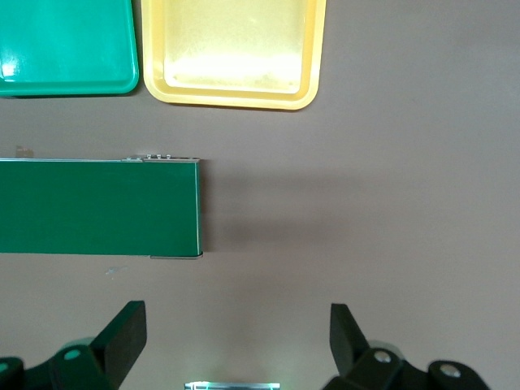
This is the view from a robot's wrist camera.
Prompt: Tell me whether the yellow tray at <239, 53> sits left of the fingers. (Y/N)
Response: Y

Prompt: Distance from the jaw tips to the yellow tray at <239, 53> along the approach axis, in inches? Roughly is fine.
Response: 14 inches

